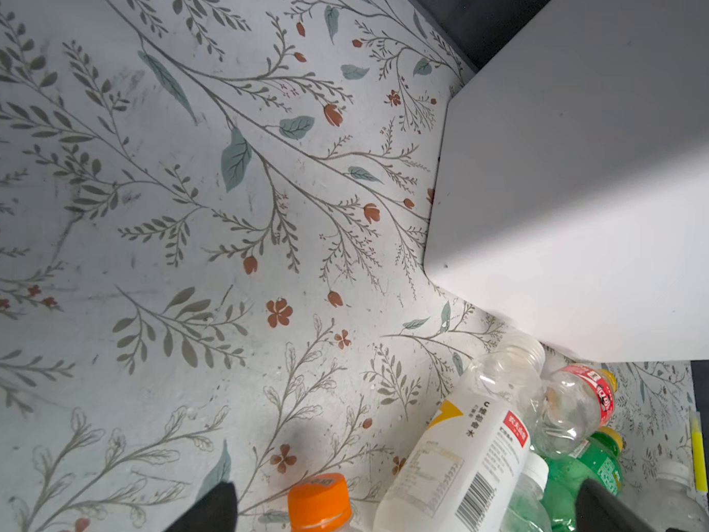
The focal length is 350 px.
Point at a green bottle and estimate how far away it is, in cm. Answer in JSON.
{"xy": [591, 462], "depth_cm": 30.8}
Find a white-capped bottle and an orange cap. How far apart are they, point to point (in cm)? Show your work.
White-capped bottle: at (443, 505), depth: about 18.8 cm
Orange cap: at (320, 510), depth: about 16.7 cm
Gap in the image plane: about 6.2 cm
Depth gap = 18.8 - 16.7 = 2.1 cm
Distance = sqrt(gap in the image plane^2 + depth gap^2) = sqrt(6.2^2 + 2.1^2) = 6.5 cm
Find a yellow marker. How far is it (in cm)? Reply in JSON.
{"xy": [693, 415], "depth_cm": 64.5}
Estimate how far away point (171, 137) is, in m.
0.192
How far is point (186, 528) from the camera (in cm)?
7.5
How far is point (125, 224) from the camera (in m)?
0.173
